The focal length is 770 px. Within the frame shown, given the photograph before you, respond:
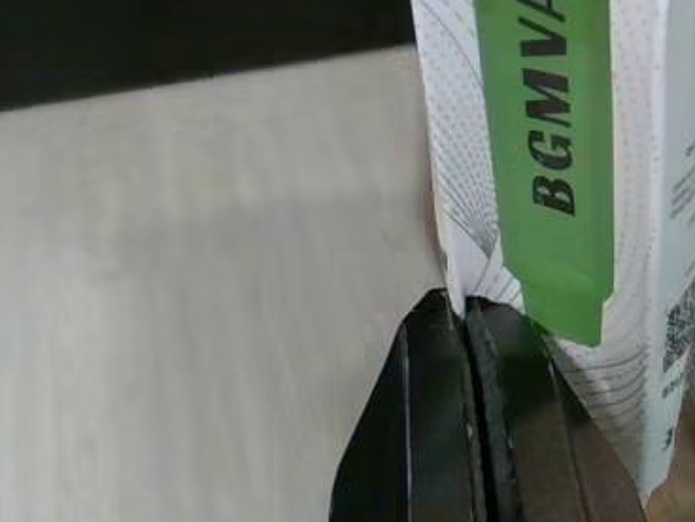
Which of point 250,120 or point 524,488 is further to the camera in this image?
point 250,120

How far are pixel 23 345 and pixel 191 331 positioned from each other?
16.3 cm

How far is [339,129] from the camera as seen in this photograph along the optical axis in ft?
2.96

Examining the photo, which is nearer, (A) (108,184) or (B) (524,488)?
(B) (524,488)

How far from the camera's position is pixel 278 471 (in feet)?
2.31

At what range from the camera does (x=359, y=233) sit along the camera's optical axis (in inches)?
32.49

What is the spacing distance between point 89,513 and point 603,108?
702 millimetres

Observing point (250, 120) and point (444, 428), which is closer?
point (444, 428)

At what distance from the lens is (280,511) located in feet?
2.25

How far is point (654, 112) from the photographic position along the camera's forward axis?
0.252 ft

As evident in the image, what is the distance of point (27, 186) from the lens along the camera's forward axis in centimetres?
88.1

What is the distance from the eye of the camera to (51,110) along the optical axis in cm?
91.9

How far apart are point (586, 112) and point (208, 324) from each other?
28.54 inches

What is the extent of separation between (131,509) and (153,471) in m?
0.04

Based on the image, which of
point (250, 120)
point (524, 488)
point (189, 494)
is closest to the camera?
point (524, 488)

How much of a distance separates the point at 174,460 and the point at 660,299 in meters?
0.68

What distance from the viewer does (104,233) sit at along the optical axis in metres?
0.84

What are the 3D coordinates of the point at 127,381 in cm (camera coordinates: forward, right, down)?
(75.4, -21.1, 11.4)

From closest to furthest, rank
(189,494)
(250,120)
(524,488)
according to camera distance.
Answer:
(524,488) → (189,494) → (250,120)

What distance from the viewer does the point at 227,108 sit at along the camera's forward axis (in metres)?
0.92

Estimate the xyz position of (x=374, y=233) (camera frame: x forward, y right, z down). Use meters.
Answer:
(0.824, 0.030, -0.030)

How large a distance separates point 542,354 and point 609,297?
0.01 meters

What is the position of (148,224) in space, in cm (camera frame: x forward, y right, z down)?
(84.7, -21.7, -4.1)
